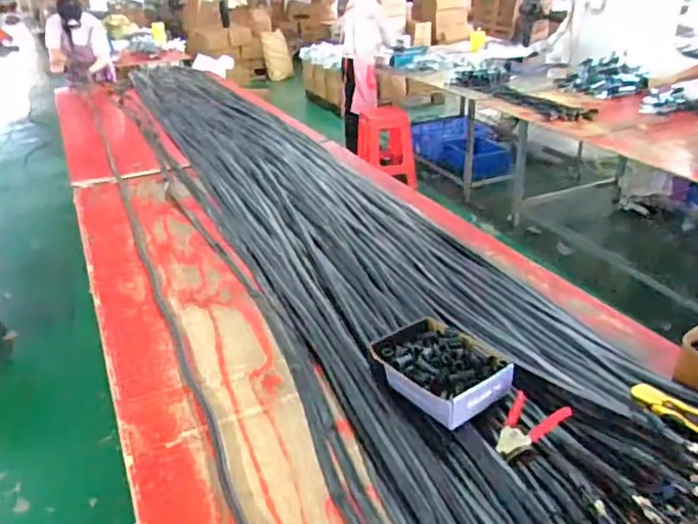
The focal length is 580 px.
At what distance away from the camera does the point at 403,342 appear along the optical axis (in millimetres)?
1270

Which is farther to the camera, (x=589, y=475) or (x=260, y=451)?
(x=260, y=451)

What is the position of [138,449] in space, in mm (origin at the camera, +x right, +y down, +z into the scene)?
(-417, 372, 1145)

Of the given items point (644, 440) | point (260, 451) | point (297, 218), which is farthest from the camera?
point (297, 218)

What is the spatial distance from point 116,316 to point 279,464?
737 mm

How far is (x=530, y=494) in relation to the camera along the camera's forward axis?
3.155ft

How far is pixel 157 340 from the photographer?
1481 millimetres

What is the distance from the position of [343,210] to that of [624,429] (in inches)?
50.21

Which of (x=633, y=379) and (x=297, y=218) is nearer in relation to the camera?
(x=633, y=379)

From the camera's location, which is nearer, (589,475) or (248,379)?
(589,475)

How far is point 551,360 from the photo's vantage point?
1.269 m

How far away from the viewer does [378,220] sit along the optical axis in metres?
1.996

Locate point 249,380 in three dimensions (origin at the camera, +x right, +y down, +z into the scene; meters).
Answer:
(-0.227, 0.268, 1.312)

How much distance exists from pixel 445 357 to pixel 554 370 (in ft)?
0.794

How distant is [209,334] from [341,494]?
613mm

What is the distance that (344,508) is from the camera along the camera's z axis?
101.3cm

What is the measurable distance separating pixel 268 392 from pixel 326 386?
0.425ft

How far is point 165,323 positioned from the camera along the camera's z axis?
1.545 metres

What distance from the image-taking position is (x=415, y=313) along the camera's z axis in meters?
1.474

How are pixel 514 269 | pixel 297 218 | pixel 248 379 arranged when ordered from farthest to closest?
pixel 297 218, pixel 514 269, pixel 248 379

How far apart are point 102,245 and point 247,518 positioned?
1.287 meters

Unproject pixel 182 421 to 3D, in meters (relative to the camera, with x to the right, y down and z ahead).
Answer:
(-0.347, 0.332, 1.204)

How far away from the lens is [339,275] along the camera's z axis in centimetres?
166.1
